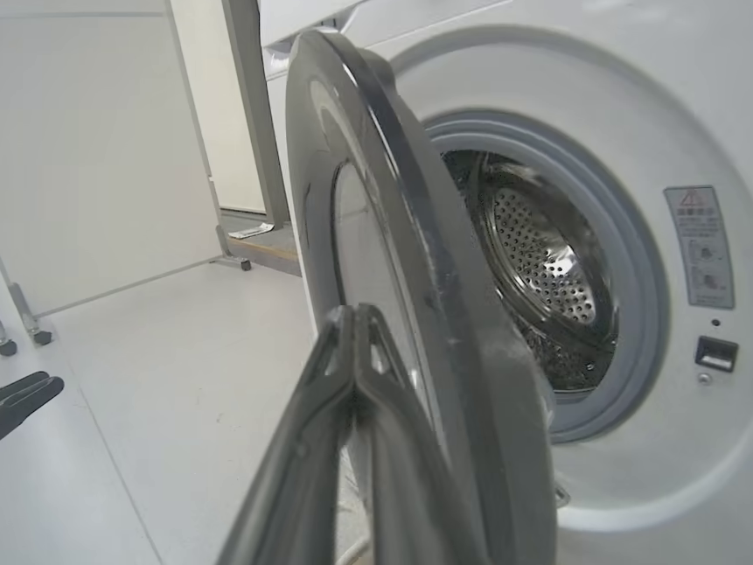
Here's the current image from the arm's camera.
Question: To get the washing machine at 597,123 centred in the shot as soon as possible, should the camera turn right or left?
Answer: right

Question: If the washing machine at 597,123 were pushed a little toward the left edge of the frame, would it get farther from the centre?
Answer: no

